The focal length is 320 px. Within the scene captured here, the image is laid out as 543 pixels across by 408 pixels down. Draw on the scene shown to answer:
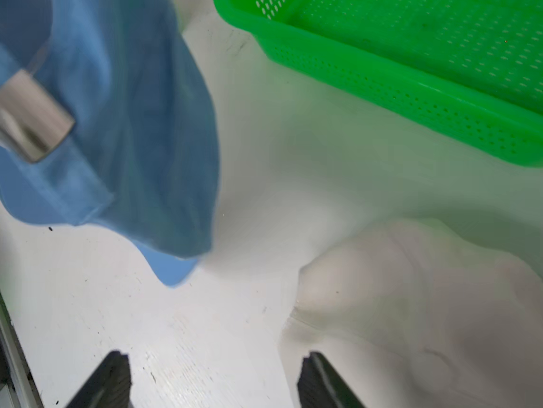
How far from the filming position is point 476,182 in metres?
0.31

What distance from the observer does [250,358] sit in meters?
0.30

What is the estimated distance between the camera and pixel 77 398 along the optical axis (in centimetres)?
7.1

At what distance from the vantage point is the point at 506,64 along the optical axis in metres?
0.34

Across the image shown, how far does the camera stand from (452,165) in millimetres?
318

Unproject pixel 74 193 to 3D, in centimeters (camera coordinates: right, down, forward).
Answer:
(-6.4, -0.3, 9.4)

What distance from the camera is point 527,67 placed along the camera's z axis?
0.33m

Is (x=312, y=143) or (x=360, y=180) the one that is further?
(x=312, y=143)

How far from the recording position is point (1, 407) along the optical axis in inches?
12.67

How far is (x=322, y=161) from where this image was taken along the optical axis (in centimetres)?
34.4

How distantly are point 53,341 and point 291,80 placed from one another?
1.308 ft

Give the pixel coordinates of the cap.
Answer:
(135, 110)

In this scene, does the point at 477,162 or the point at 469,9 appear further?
the point at 469,9

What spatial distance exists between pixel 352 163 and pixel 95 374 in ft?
0.97

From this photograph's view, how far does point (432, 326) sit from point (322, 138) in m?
0.22

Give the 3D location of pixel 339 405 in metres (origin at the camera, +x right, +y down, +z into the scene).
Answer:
(0.014, 0.041, 0.078)

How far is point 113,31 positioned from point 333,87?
302 millimetres

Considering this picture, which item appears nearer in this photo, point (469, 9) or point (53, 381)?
point (53, 381)
